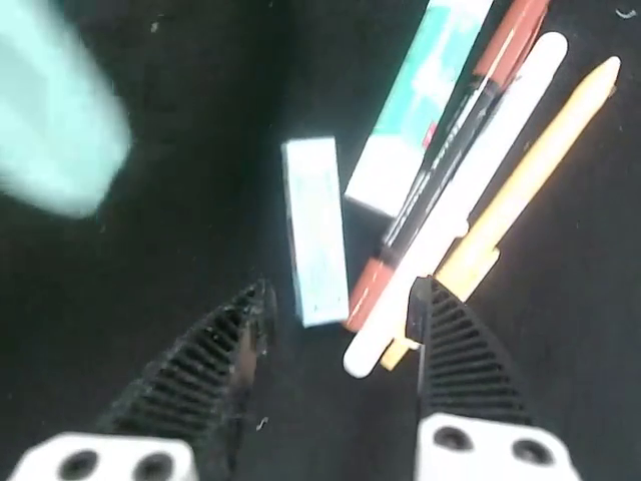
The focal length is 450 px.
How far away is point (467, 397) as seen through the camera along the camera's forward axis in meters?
0.087

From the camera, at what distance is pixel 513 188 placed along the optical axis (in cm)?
17.0

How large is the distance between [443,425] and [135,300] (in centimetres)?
11.3

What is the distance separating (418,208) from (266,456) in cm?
10.6

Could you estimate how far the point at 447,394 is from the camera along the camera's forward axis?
0.088 metres

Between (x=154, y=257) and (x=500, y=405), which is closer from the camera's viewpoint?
(x=500, y=405)

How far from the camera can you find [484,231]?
16.7 cm

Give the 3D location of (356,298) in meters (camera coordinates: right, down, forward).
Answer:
(0.015, 0.023, 0.165)

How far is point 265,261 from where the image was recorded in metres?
0.161

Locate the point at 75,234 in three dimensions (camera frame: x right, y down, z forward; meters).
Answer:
(-0.078, 0.000, 0.149)

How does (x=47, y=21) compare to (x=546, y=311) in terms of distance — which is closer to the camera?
(x=47, y=21)

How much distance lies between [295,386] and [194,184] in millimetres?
81

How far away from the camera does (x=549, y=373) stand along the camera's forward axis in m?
0.188

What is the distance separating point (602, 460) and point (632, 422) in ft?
0.070

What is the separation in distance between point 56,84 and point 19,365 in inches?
3.60

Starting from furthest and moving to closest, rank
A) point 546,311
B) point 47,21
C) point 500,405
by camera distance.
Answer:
1. point 546,311
2. point 47,21
3. point 500,405

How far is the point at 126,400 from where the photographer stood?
0.086m

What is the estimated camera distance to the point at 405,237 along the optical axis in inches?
6.34

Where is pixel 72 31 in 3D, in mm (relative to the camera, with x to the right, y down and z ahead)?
(-76, -64, 143)

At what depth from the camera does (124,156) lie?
14.9cm

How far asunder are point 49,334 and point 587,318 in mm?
204

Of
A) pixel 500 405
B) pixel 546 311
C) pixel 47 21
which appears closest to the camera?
pixel 500 405

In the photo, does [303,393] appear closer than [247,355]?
No
